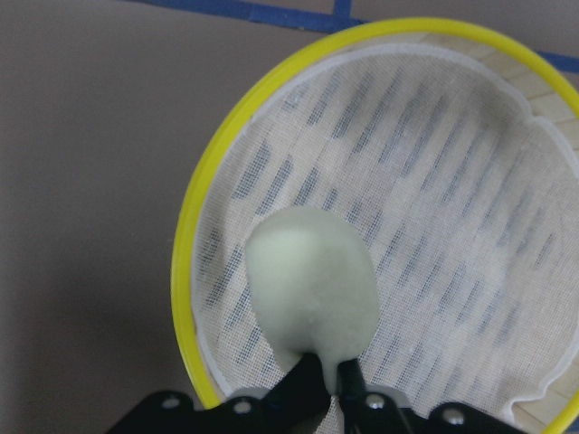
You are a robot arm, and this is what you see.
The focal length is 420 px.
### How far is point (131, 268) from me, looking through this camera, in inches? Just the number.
8.5

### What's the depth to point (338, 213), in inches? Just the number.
8.4

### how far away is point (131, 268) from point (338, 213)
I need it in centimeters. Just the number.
11.1

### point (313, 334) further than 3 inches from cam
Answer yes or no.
Yes.

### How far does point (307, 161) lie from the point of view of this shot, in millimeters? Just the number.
209

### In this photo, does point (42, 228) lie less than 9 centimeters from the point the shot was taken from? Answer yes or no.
No.

